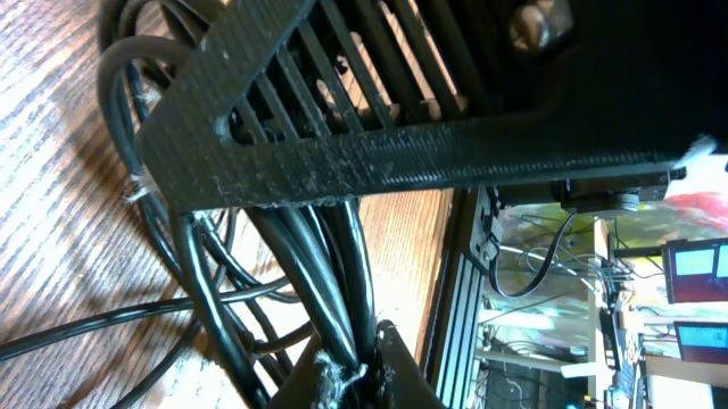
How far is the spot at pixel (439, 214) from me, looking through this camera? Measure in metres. Looks like 0.348 m.
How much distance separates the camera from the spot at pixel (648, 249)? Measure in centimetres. Looks like 126.3 cm.
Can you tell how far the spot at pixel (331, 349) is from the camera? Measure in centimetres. It's roughly 7.3 cm from the lens.
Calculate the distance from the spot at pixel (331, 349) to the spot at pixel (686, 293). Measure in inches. Somewhere around 64.3 in.
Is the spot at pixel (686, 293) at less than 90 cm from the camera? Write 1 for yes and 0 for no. 0
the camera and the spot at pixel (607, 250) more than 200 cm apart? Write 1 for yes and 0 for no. 0
